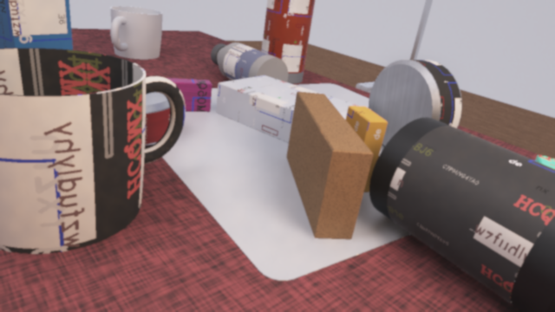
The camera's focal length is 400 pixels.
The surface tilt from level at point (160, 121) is 90°.
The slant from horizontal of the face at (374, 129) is 90°.
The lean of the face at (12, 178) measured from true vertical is 2°.
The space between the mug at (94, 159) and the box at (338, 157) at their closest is 8.1 centimetres.
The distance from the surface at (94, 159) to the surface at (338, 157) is 12.0 centimetres.
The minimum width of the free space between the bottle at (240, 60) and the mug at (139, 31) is 9.3 centimetres.
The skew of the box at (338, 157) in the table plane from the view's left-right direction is 82°.
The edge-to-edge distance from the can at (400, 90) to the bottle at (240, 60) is 12.7 centimetres.
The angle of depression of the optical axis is 24°.
